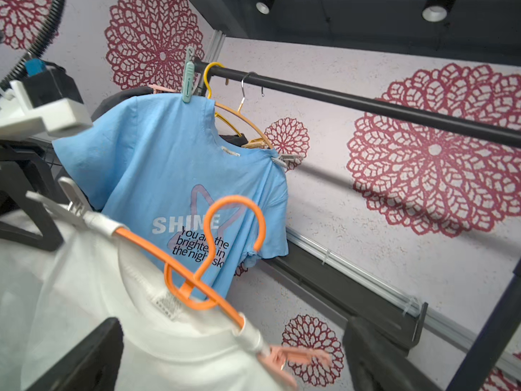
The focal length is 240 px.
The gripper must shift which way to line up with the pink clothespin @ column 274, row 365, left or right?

right

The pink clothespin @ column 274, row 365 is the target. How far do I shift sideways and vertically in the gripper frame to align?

right 3.8 centimetres, down 15.7 centimetres

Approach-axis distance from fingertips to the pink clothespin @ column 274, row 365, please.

8.0 centimetres

